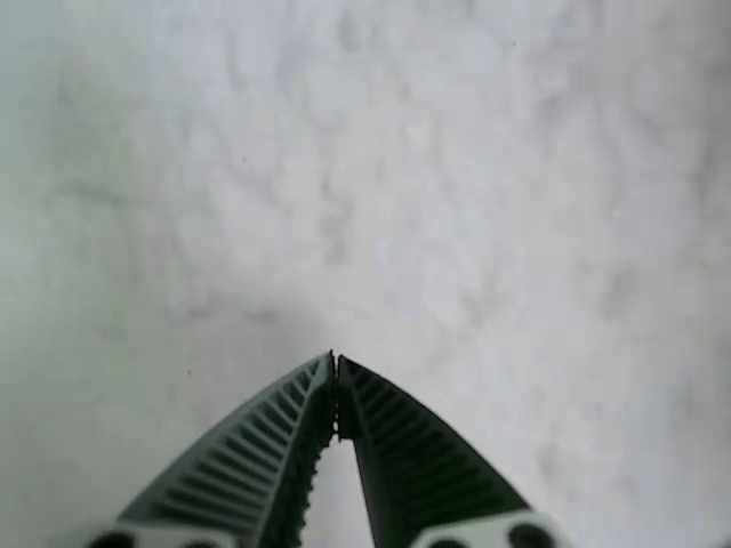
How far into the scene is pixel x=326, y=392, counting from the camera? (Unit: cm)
11.6
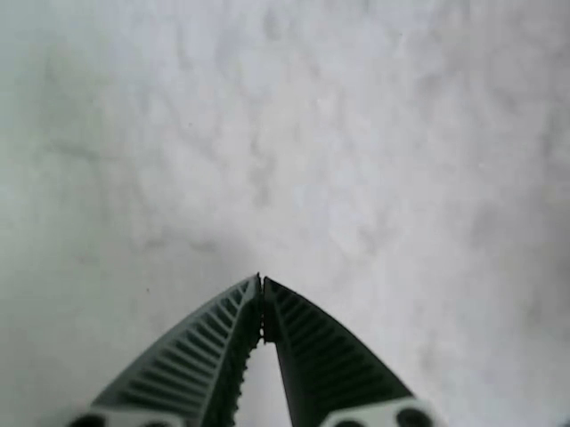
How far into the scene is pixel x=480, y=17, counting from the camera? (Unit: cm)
13.1
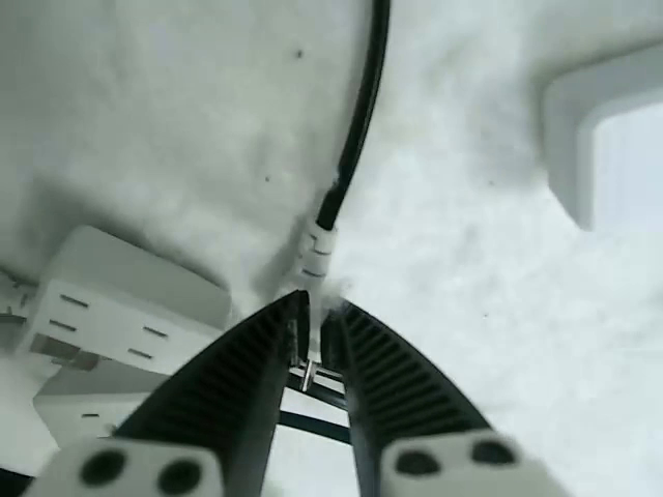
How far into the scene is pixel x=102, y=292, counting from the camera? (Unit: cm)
11.7
